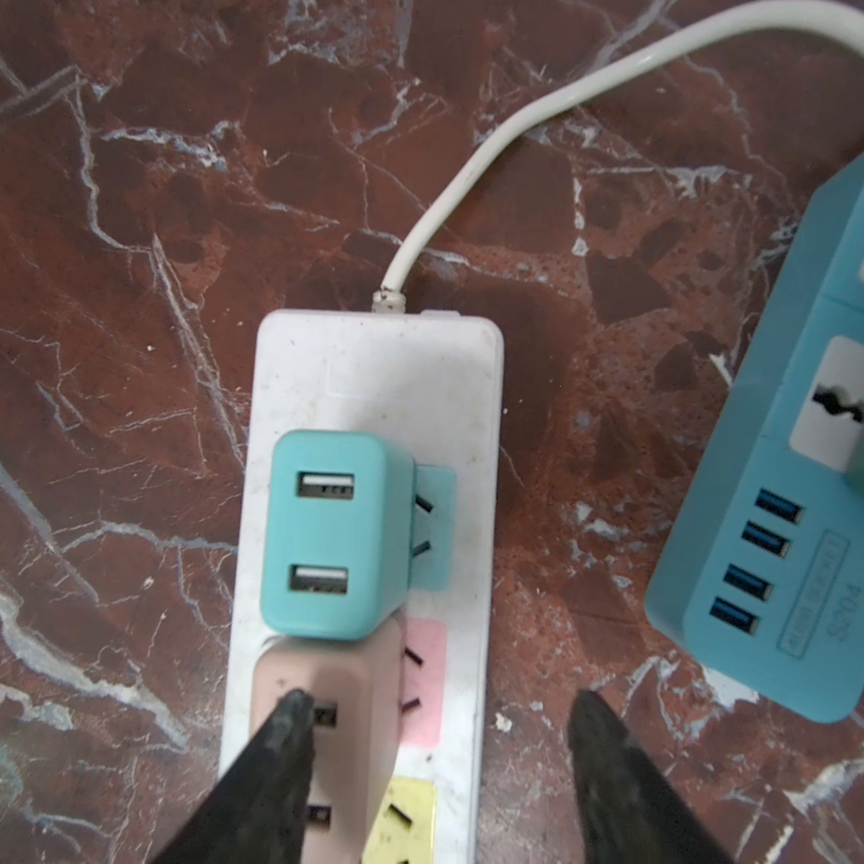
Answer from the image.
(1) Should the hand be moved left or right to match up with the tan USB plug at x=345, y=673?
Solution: left
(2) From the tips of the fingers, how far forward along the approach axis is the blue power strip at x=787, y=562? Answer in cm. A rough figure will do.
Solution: roughly 4 centimeters
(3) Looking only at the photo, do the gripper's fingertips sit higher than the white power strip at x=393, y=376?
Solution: no
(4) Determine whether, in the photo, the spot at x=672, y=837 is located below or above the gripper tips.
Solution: below
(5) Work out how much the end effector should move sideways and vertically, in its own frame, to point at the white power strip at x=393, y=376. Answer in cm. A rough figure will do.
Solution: left: 1 centimeter / up: 4 centimeters
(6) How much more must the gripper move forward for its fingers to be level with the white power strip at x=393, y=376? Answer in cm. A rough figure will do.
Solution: roughly 8 centimeters
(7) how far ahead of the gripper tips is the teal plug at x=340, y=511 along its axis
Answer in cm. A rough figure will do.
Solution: roughly 2 centimeters
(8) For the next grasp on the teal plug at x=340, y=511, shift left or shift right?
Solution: left
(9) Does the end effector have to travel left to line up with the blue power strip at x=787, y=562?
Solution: no
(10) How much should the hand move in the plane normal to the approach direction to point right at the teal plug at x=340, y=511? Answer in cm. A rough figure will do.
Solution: left: 2 centimeters, then up: 3 centimeters
